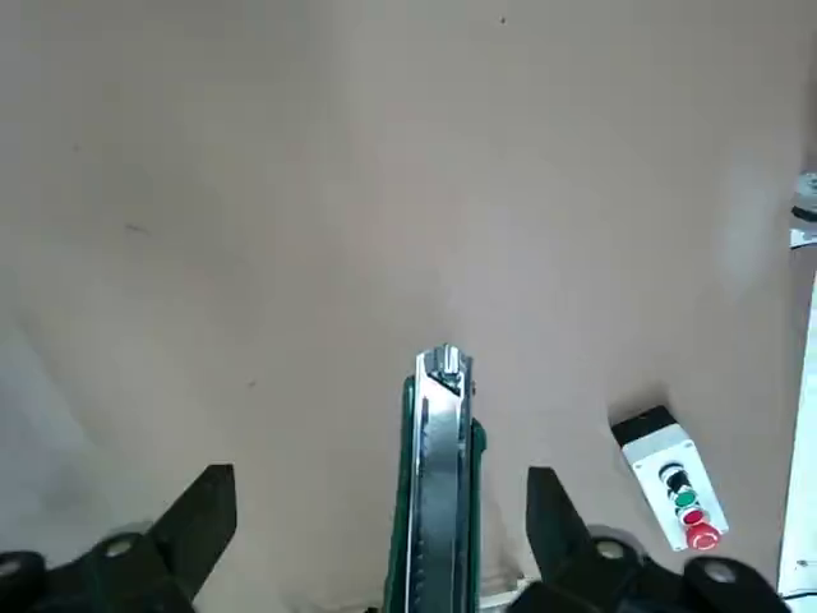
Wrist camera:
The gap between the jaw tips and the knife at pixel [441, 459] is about 1.5 inches.
